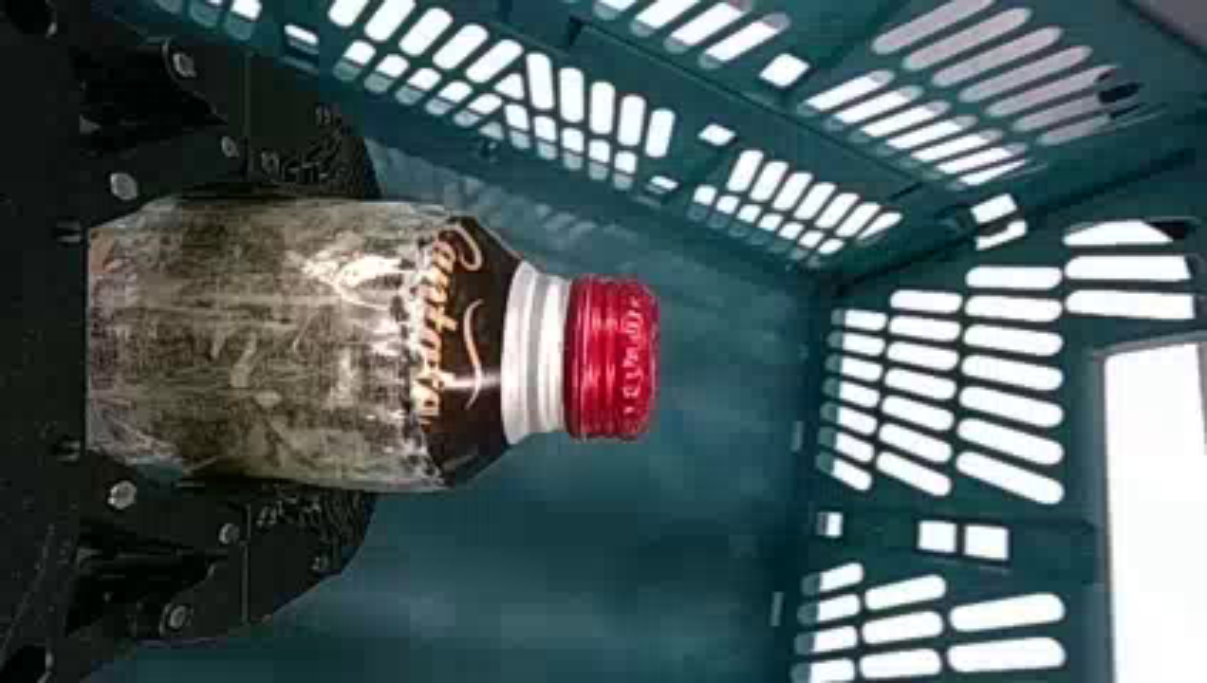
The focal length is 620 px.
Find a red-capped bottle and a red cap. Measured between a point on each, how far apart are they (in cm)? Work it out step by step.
Red-capped bottle: pixel (337, 348), depth ~ 13.8 cm
Red cap: pixel (613, 334), depth ~ 14.8 cm
Difference in the image plane ~ 6.2 cm
Depth difference = 14.8 - 13.8 = 1.0 cm
Straight-line distance = sqrt(difference in the image plane**2 + depth difference**2) = sqrt(6.2**2 + 1.0**2) = 6.3 cm
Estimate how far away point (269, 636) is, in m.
0.25
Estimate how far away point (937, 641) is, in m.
0.24
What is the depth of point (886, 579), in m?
0.27
